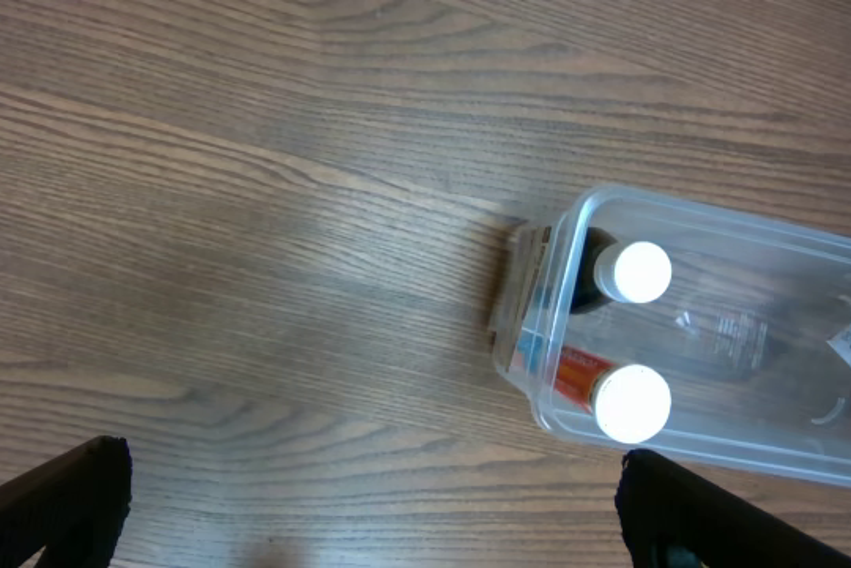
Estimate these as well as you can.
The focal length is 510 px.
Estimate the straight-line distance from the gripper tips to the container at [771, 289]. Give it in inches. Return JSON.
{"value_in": 16.4}
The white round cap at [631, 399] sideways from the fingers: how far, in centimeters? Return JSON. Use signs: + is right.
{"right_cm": 11.2}
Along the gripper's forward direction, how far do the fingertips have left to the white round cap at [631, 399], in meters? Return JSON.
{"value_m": 0.104}
